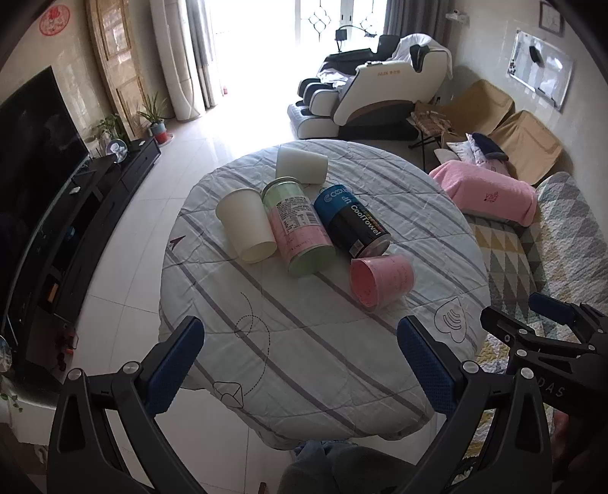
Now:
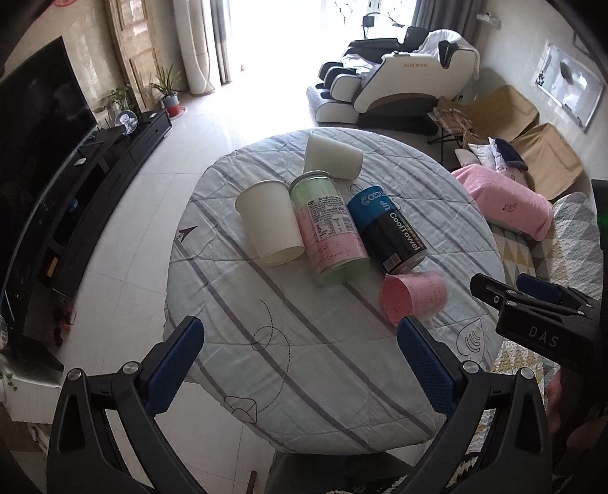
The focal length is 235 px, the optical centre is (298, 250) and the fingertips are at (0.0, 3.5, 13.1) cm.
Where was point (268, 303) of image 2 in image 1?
[248, 295]
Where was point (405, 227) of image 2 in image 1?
[366, 216]
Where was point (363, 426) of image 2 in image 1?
[346, 406]
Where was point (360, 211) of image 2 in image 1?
[324, 207]
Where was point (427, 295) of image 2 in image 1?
[391, 273]
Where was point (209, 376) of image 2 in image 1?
[199, 365]
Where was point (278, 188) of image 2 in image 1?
[250, 195]
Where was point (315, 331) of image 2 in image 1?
[291, 317]
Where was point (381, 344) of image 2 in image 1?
[356, 326]
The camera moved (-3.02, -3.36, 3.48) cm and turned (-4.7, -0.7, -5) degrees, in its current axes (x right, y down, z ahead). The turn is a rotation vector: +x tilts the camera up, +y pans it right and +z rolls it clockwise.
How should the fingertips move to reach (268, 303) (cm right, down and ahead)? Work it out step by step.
Same point in image 1: (248, 295)
Lens distortion: small
Without the rotation = (248, 295) rotated by (4.7, 0.7, 5) degrees = (249, 271)
Parallax in y = 271 - 303 = -32 px
Pixels from centre = 271 - 250 = 21 px
Depth = (focal length * move down - pixels from centre * move ahead) / parallax = (235 * (-3.36) - 21 * 3.48) / (-32) = (-789.6 - 73.08) / (-32) = -862.68 / (-32) = 27.0 cm
Right of the camera ~ -3.5 cm
Down from the camera ~ 6.3 cm
From the fingertips = (right, down, depth) - fingertips = (-3.5, 6.3, 27.0) - (0.0, 3.5, 13.1) = (-3.5, 2.8, 13.9) cm
If I closed now, would that point be between the fingertips? no
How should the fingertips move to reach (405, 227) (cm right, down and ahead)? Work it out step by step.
Same point in image 1: (366, 216)
Lens distortion: too large to triangulate
Depth by eye ~ 26.1 cm
Right of the camera ~ 12.8 cm
Down from the camera ~ -2.7 cm
From the fingertips = (right, down, depth) - fingertips = (12.8, -2.7, 26.1) - (0.0, 3.5, 13.1) = (12.8, -6.2, 13.0) cm
If I closed now, would that point be between the fingertips? no
